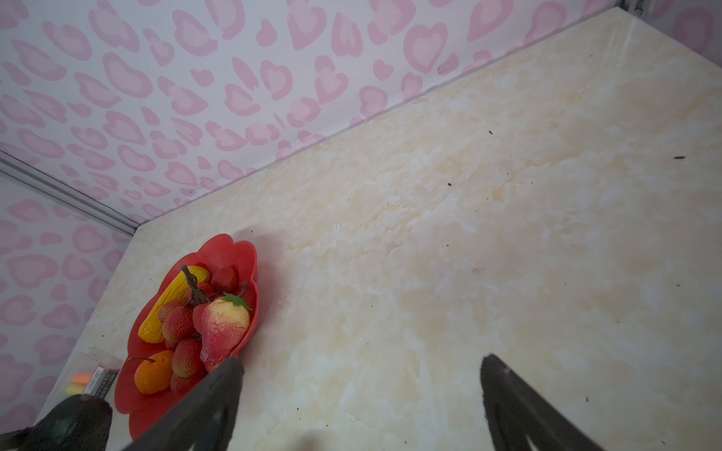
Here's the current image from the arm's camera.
Query: Horizontal alignment with the fruit bowl at column 219, row 254 requires moving which way, left or right?
Result: left
Query: remaining gripper advance to the fruit bowl at column 219, row 254 in millimetres? Just the number.
Result: 298
